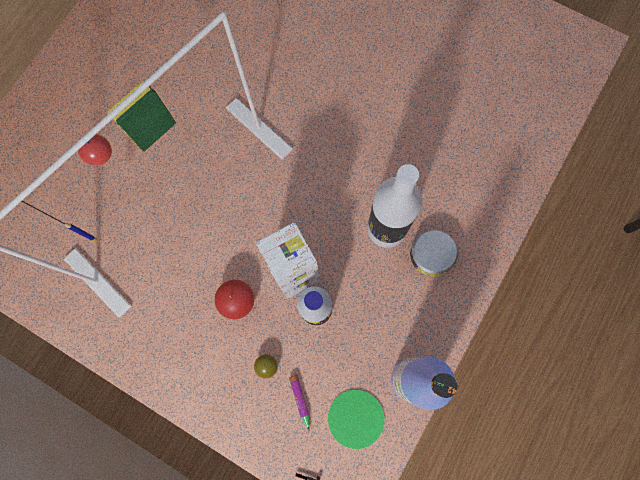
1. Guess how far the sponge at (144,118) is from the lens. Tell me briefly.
About 77.0 centimetres.
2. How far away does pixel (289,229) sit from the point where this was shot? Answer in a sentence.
Its depth is about 83.9 centimetres.
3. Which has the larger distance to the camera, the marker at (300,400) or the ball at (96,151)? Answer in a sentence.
That would be the marker.
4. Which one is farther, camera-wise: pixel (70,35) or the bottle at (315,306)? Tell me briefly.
Looks like pixel (70,35).
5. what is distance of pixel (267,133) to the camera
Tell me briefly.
Somewhere near 108.4 centimetres.
